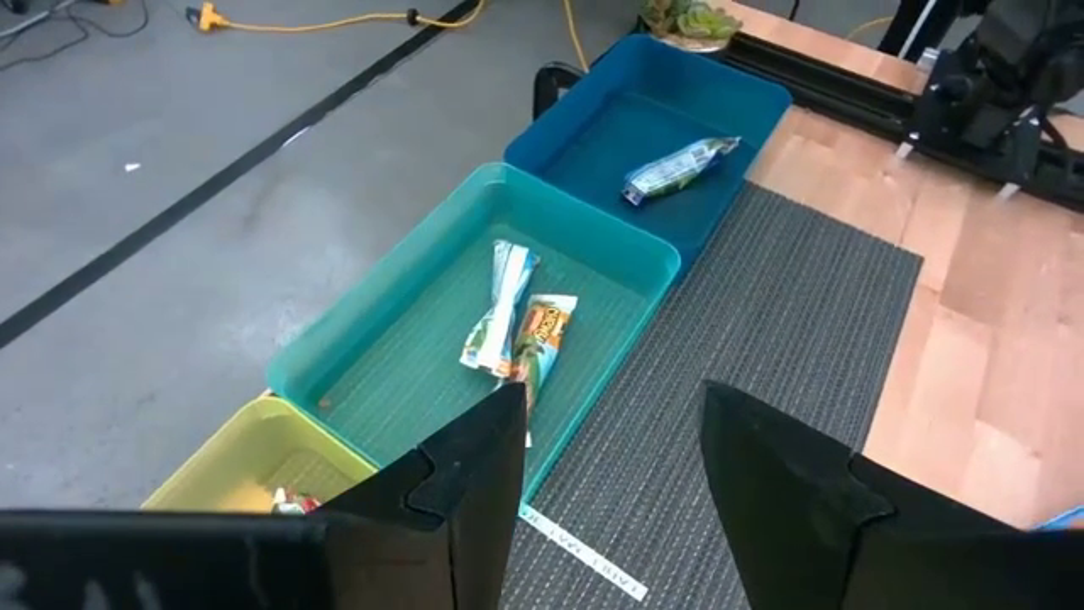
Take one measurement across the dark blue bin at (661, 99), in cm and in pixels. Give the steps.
Real span ≈ 19.4 cm
Edges: (578, 84), (741, 184)
Span in the image = √((741 − 578)² + (184 − 84)²) = 191 px
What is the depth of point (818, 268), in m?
0.505
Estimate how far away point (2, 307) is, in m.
1.384
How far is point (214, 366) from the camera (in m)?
1.310
